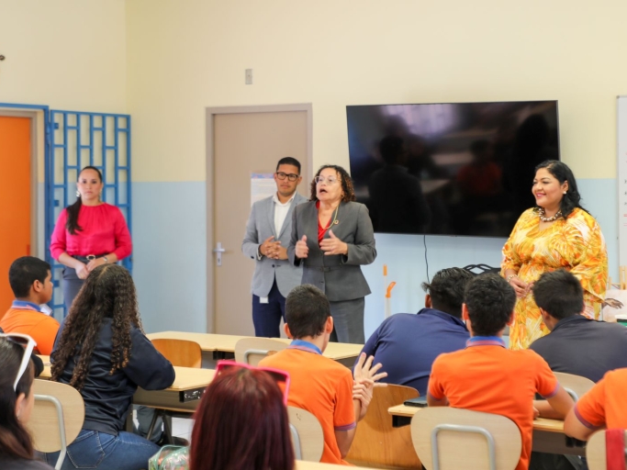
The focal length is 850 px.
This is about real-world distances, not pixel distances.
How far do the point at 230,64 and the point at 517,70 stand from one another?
2.62m

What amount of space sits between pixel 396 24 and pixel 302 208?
197cm

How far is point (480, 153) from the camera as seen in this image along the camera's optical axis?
19.5 ft

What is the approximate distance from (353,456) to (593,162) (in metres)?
3.15

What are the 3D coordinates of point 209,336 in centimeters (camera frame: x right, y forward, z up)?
(-64, 525, -63)

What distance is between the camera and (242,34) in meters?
7.32

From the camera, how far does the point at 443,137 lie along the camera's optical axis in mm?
6074

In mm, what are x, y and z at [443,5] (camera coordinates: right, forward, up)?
(961, 6234, 1695)

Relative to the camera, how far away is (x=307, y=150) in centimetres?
698

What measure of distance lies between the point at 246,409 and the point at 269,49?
19.6ft

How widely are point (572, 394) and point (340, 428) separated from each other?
0.86 meters

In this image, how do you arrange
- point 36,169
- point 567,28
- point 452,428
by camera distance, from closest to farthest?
1. point 452,428
2. point 567,28
3. point 36,169

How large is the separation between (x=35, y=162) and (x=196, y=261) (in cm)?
165

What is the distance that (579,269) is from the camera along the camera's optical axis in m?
4.38

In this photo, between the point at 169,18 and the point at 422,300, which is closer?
the point at 422,300

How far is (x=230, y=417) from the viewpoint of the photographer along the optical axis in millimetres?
1510

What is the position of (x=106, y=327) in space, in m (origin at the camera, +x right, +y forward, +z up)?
(-0.83, 3.40, -0.37)

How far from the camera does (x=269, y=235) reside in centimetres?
587

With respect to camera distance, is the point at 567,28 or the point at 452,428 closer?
the point at 452,428

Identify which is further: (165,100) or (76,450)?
(165,100)

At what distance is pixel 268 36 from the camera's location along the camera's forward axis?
7.18 metres

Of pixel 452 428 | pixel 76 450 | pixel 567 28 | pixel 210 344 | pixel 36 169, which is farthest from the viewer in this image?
pixel 36 169

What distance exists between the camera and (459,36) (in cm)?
617
